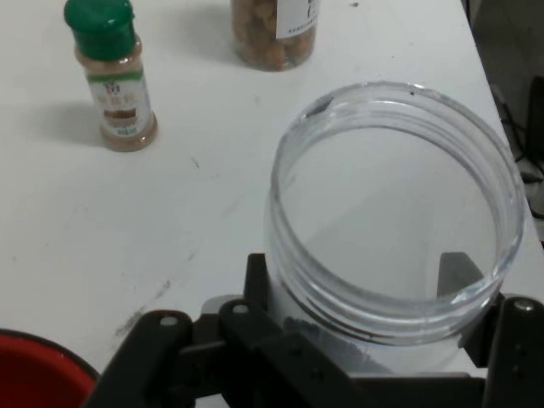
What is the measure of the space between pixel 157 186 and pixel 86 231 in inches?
2.03

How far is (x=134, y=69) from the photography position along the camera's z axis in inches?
13.54

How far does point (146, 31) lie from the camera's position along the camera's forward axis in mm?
461

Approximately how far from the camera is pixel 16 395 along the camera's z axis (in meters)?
0.268

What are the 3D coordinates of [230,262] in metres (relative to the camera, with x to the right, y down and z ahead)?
(-0.024, 0.034, 0.345)

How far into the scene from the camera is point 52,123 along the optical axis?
0.405m

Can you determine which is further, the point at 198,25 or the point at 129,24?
the point at 198,25

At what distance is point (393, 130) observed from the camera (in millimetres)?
180

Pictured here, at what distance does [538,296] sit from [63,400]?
25.4 centimetres

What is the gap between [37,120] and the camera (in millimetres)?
407

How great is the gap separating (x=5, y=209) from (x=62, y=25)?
172mm

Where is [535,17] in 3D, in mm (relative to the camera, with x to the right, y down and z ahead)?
(578, -411, 1333)

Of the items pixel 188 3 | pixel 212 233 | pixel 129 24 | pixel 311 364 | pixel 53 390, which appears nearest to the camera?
pixel 311 364

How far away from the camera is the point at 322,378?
0.107 metres

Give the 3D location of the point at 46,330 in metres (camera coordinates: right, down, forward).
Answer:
(-0.122, 0.068, 0.320)

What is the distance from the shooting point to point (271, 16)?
0.400m

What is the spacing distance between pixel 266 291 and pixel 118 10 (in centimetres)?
21.5

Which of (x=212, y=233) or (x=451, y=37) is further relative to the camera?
(x=451, y=37)

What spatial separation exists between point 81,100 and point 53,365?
223 millimetres

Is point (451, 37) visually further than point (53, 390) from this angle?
Yes

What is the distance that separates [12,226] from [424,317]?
0.946 feet

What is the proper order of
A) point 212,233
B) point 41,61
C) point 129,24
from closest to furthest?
point 129,24
point 212,233
point 41,61

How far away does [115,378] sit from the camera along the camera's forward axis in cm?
11.6
